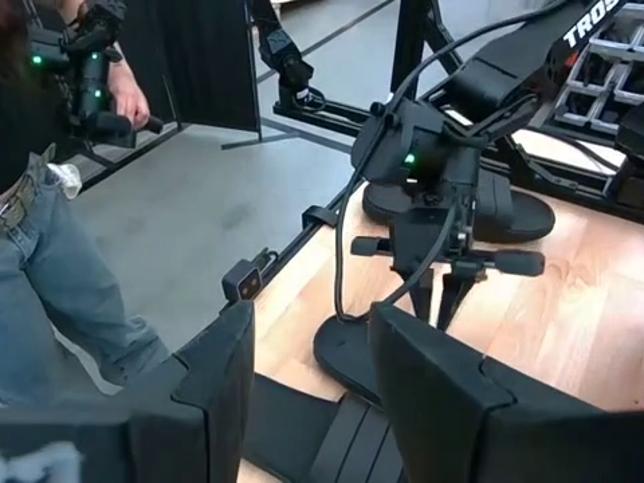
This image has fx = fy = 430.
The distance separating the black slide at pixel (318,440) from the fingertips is 14.4 in.
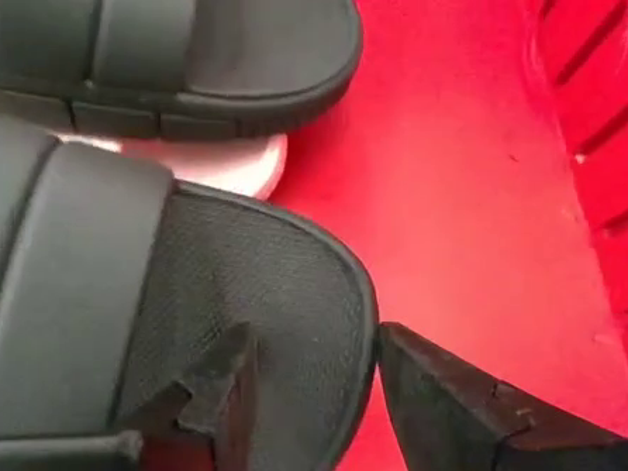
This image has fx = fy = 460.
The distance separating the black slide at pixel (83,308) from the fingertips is 2.2 in.
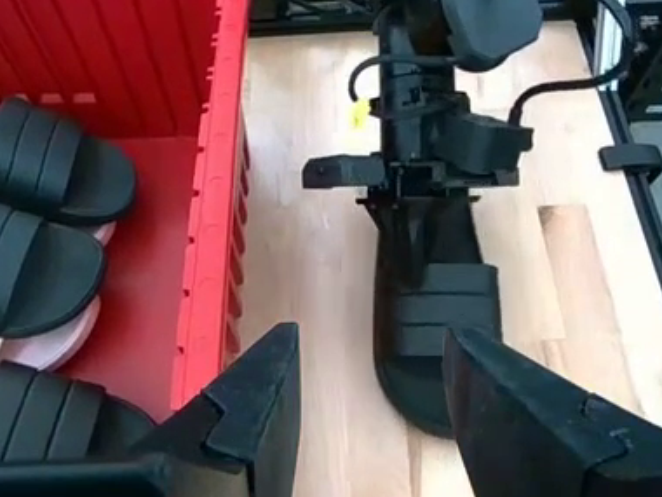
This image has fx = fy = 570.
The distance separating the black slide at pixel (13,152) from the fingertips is 16.9 in.
